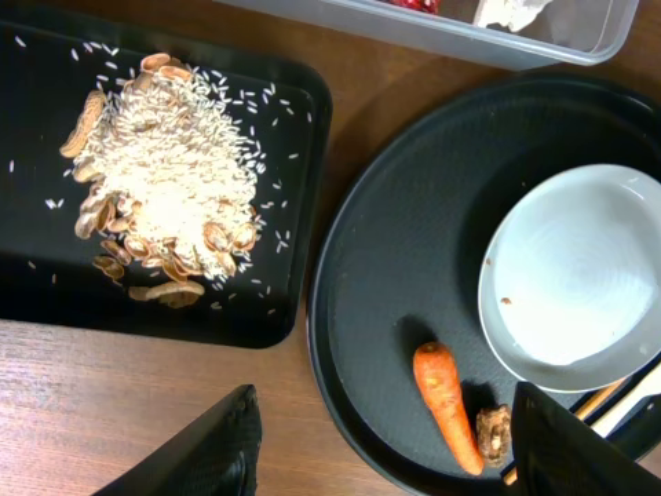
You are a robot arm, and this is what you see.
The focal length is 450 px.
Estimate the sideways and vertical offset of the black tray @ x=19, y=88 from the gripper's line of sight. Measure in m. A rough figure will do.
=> left 0.23 / up 0.04
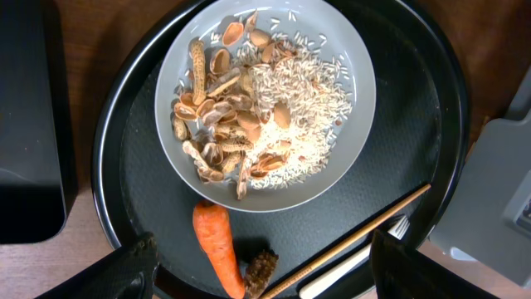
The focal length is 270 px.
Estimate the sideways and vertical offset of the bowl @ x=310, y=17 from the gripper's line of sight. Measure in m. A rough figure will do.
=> right 0.04 / up 0.07
